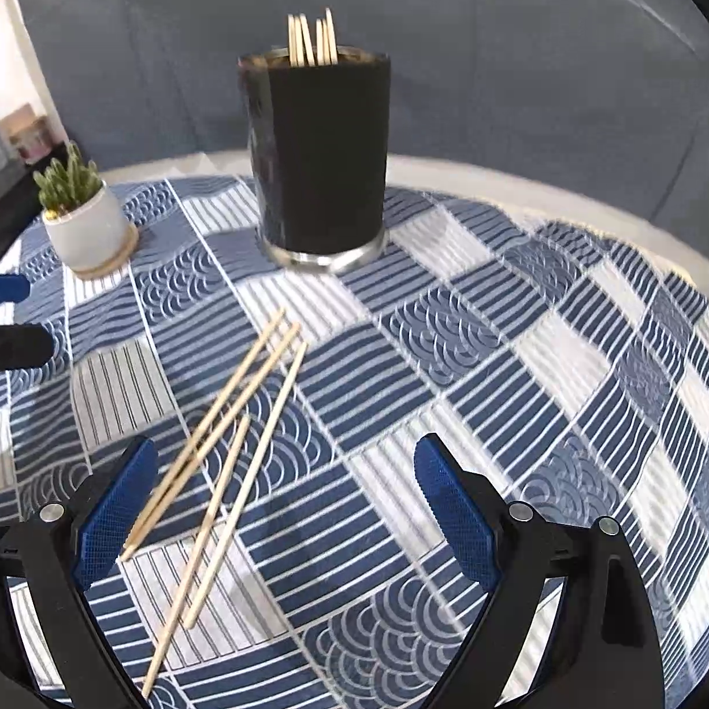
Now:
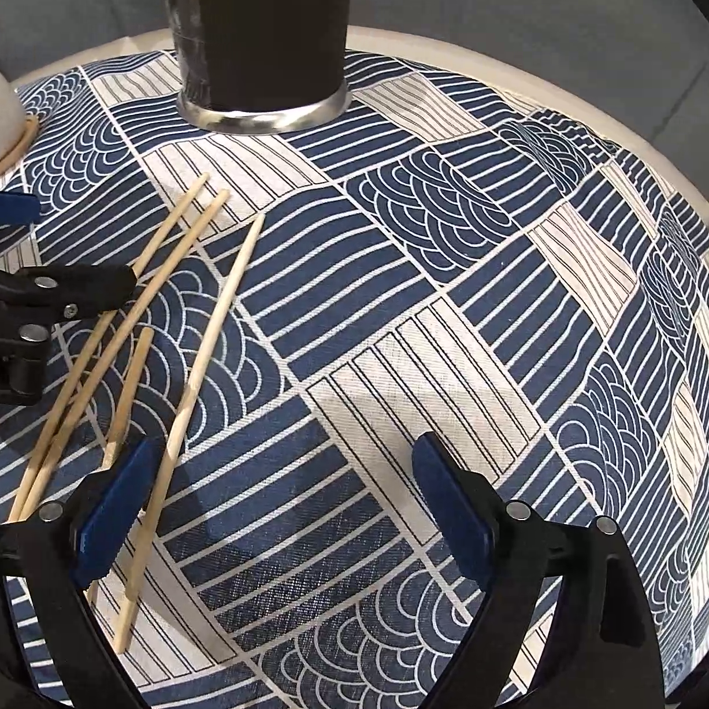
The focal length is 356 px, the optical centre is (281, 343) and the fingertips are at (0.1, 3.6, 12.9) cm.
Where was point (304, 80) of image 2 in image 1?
[353, 226]
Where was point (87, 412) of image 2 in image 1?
[201, 467]
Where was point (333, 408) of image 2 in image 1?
[365, 471]
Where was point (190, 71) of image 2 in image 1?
[269, 211]
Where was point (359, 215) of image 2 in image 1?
[388, 345]
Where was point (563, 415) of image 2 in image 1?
[527, 478]
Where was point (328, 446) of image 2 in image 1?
[360, 493]
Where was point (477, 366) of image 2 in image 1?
[463, 445]
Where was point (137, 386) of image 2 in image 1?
[238, 452]
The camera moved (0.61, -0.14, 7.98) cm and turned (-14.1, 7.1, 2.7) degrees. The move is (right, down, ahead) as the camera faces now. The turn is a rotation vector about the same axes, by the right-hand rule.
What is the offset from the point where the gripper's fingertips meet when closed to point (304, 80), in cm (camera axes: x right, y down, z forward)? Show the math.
Match in image 1: (353, 226)
Lens distortion: too large to triangulate
Estimated depth ≈ 15.8 cm
Right of the camera ≈ 1.2 cm
Down from the camera ≈ -14.7 cm
Offset = (right, down, depth) - fingertips = (1.2, -14.7, 15.8) - (0.1, 3.6, 12.9) = (1.1, -18.3, 2.9) cm
Between the fingers? no
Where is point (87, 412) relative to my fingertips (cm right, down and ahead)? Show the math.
Match in image 1: (201, 467)
Lens distortion: too large to triangulate
Estimated depth ≈ 12.2 cm
Right of the camera ≈ -7.6 cm
Down from the camera ≈ 2.7 cm
Offset = (right, down, depth) - fingertips = (-7.6, 2.7, 12.2) - (0.1, 3.6, 12.9) = (-7.7, -0.9, -0.7) cm
Between the fingers? no
